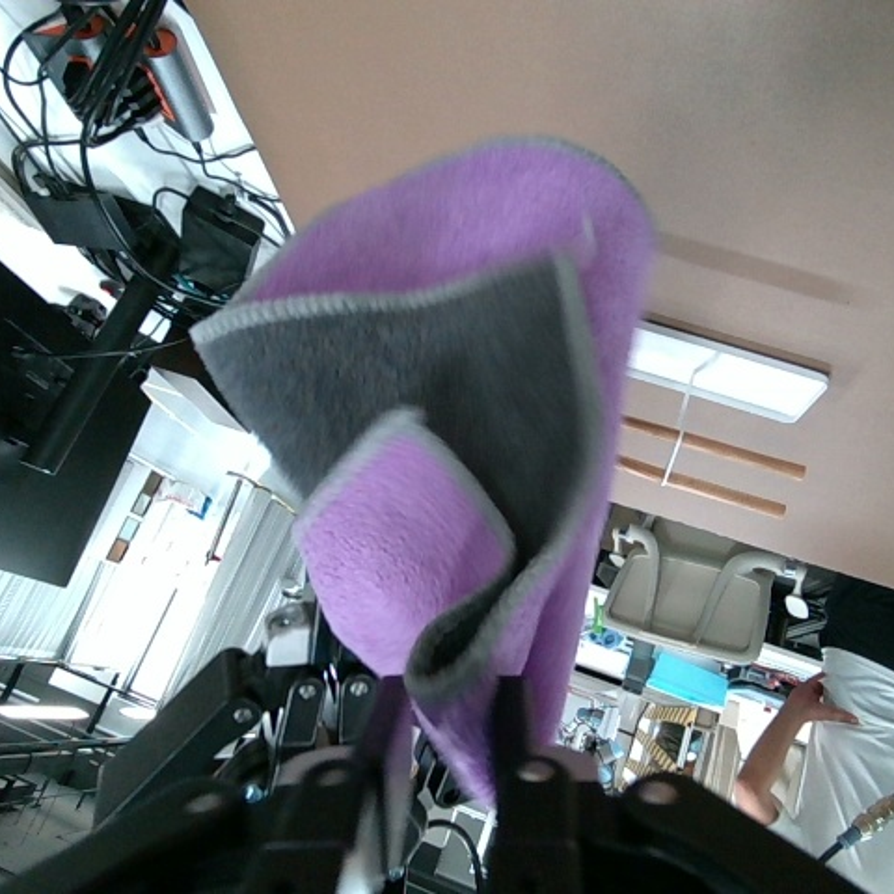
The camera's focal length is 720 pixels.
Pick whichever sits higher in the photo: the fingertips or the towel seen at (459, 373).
The towel seen at (459, 373)

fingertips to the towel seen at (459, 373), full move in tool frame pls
0.001 metres right, then 0.076 metres up, then 0.016 metres forward

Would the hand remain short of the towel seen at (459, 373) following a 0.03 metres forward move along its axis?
No

